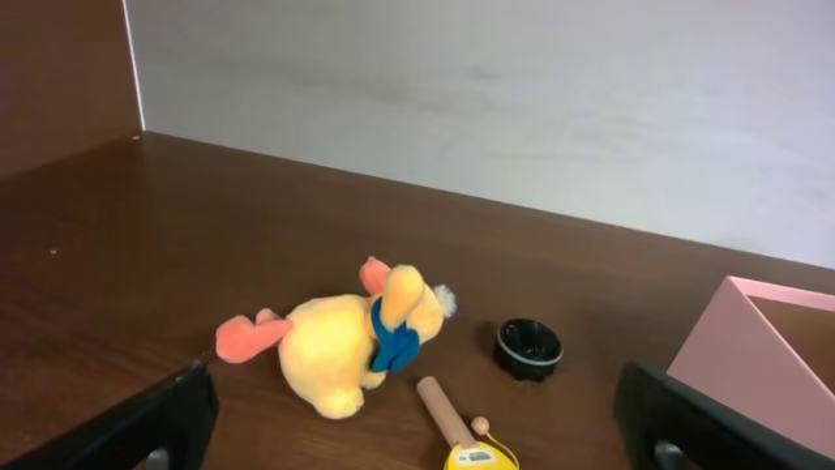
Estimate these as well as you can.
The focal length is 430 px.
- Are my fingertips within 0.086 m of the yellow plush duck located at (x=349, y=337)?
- No.
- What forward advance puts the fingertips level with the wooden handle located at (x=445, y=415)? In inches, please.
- Estimated 5.0 in.
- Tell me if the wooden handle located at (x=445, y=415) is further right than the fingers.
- Yes.
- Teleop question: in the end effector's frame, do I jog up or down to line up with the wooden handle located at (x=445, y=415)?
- In the gripper's frame, the vertical direction toward the wooden handle located at (x=445, y=415) is down.
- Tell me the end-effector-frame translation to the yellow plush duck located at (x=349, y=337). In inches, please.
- It's 1.7 in to the left, 4.0 in down and 5.5 in forward.
